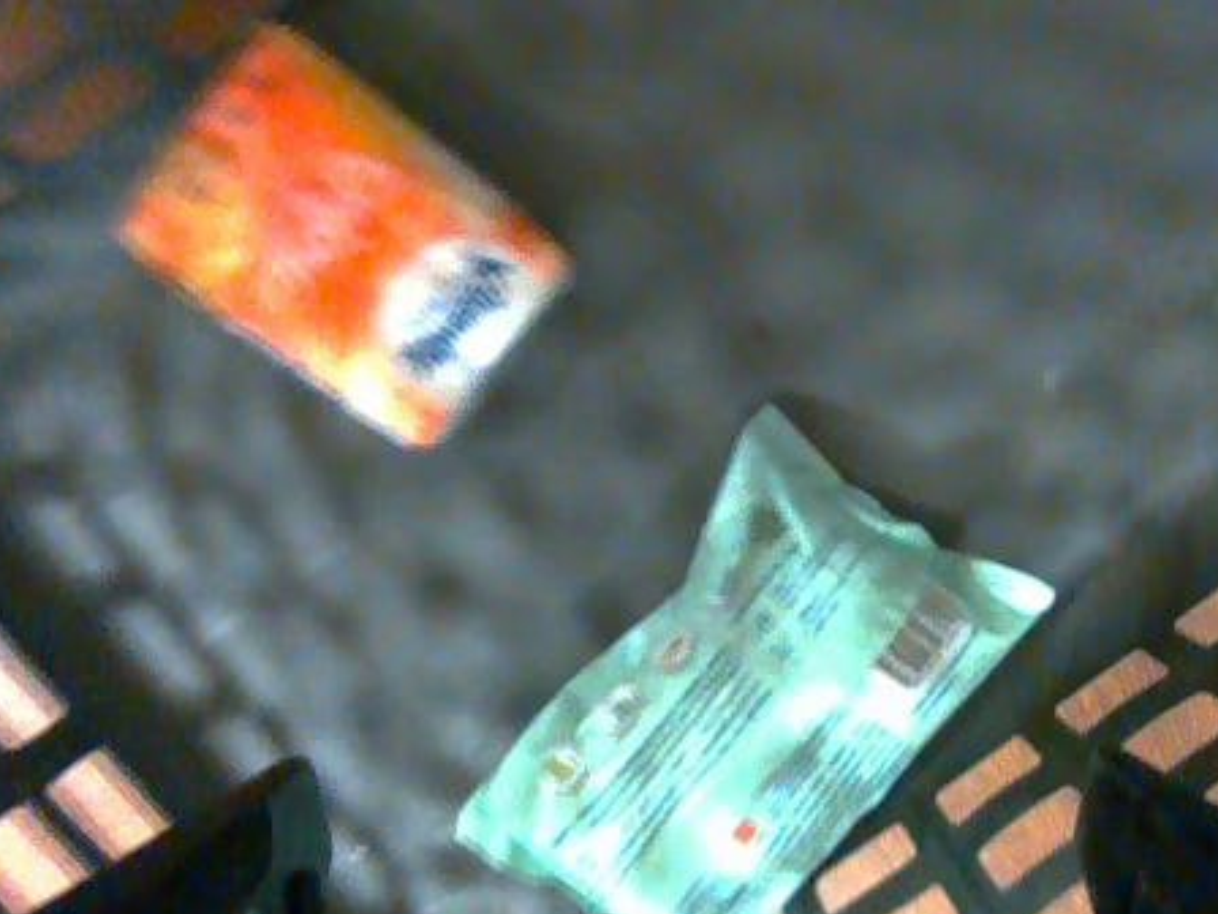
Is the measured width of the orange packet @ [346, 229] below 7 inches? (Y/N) Y.
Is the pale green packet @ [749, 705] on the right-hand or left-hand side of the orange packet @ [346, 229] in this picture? right
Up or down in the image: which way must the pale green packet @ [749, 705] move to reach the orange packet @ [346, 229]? up
